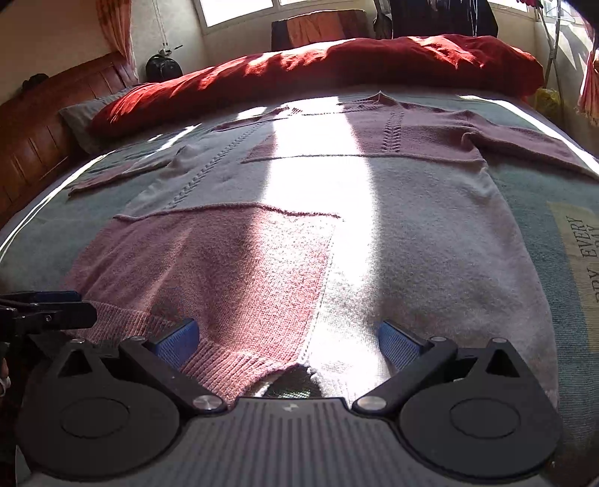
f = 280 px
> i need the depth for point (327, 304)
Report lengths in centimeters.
about 16.1 cm
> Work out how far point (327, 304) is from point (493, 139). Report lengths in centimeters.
about 29.6 cm
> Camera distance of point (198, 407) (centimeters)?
about 5.4 cm
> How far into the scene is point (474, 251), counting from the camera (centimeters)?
about 16.0 cm
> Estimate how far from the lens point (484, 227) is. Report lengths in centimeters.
about 17.5 cm
